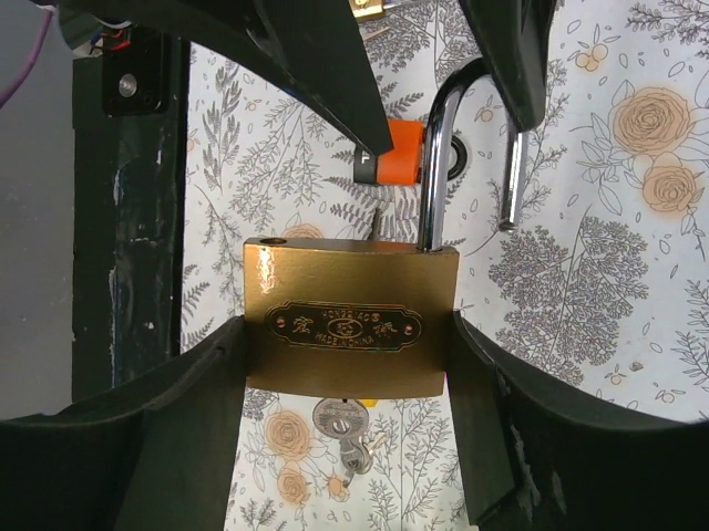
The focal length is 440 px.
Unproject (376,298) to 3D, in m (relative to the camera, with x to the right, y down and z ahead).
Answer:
(0.006, 0.008, 0.132)

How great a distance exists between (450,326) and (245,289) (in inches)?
2.57

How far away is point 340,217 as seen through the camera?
1.048 ft

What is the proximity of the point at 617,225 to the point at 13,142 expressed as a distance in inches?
21.55

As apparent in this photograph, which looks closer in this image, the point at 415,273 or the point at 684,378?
the point at 415,273

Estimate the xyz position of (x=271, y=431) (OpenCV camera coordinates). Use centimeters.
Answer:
(-6.6, 12.9, 34.7)

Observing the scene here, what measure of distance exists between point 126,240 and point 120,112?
114mm

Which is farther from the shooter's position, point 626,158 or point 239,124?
point 239,124

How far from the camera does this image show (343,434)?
0.32 m

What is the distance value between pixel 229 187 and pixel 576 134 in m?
0.25

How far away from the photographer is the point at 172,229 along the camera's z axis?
0.38 meters

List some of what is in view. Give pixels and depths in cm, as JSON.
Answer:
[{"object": "large brass padlock", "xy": [349, 320], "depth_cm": 13.3}, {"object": "silver key", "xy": [340, 426], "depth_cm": 32.1}]

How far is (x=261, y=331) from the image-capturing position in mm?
137

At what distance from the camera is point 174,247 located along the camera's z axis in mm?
378

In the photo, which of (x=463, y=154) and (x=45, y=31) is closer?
(x=463, y=154)

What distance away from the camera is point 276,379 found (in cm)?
13.9

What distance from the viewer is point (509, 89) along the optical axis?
125 mm

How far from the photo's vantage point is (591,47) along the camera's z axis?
259 mm
